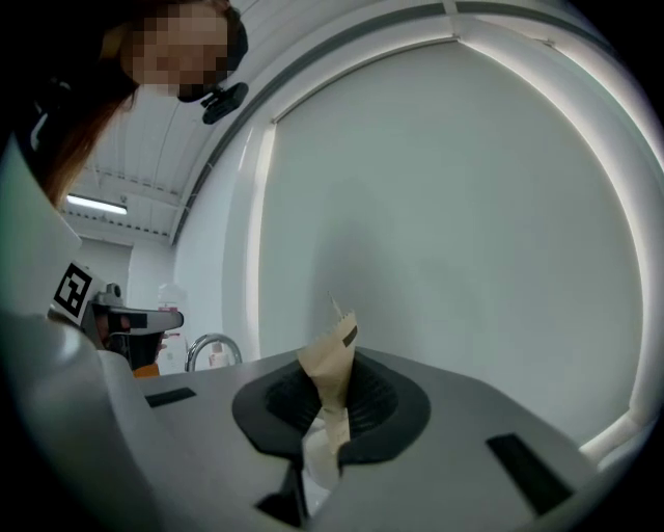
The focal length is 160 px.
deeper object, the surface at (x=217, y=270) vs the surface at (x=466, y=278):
surface at (x=217, y=270)
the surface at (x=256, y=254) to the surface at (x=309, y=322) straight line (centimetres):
48
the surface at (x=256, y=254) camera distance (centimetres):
76
